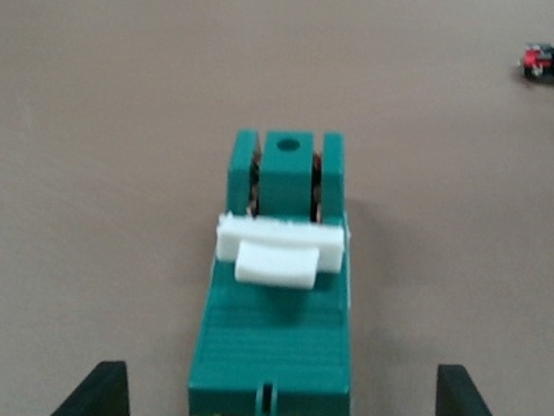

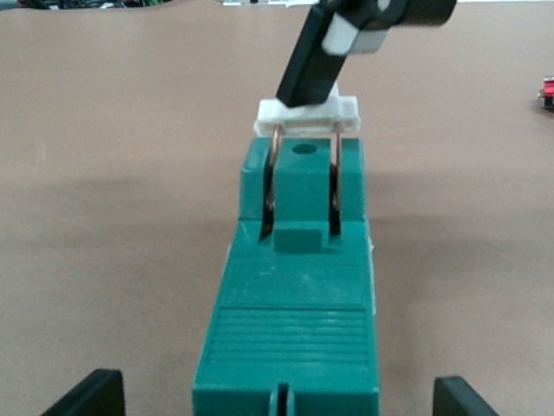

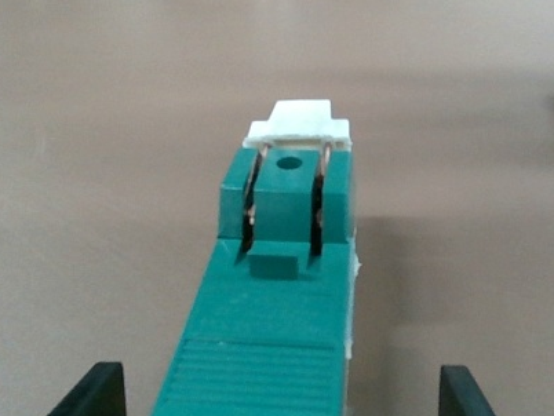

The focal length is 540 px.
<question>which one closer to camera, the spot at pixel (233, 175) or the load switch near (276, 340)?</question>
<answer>The load switch near (276, 340).</answer>
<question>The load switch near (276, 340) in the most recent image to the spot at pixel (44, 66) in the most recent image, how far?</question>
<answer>37 cm.</answer>
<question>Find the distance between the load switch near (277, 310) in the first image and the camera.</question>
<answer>16 cm.</answer>
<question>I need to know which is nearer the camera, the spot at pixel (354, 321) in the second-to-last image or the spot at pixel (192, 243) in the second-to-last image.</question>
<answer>The spot at pixel (354, 321) in the second-to-last image.</answer>
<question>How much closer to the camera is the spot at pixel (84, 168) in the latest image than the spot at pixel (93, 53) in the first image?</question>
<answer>10 cm.</answer>
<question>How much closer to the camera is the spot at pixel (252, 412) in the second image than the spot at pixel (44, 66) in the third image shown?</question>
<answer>30 cm.</answer>
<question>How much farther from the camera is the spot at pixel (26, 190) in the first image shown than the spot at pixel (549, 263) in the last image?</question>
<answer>6 cm.</answer>
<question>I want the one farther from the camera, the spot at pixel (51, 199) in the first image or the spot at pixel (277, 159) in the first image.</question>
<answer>The spot at pixel (51, 199) in the first image.</answer>
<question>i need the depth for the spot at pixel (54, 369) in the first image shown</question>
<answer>18 cm.</answer>
